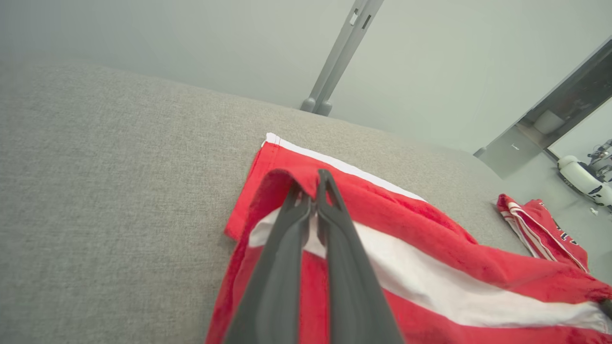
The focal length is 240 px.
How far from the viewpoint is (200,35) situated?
1.706 feet

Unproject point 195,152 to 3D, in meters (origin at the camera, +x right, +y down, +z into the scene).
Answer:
(-0.107, -0.011, 0.225)

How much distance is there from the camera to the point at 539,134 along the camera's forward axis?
372.5 cm

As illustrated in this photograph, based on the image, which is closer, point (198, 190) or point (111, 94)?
point (198, 190)

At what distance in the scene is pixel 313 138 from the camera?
32.8cm

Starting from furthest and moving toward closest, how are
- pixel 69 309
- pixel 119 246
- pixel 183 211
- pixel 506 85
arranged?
pixel 506 85, pixel 183 211, pixel 119 246, pixel 69 309

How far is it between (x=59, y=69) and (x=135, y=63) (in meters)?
0.342

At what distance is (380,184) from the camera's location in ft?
0.967

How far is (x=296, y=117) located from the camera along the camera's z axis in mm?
362

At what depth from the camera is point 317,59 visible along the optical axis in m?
0.632

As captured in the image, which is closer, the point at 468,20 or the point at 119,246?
the point at 119,246

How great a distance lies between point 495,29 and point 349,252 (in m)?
0.963

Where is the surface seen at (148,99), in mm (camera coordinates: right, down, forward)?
(-176, -72, 256)

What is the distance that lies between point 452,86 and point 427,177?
63.3 centimetres

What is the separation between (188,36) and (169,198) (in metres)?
0.482

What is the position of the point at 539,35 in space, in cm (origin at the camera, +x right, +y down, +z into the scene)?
(80.2, -44.0, 74.9)

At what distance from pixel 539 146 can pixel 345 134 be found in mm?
5001

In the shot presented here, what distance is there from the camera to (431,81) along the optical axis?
31.19 inches

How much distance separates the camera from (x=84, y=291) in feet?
0.415

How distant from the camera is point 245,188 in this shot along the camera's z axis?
212 millimetres

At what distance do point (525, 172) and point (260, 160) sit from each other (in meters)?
3.679

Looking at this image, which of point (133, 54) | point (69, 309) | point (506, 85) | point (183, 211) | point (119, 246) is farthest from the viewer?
point (506, 85)
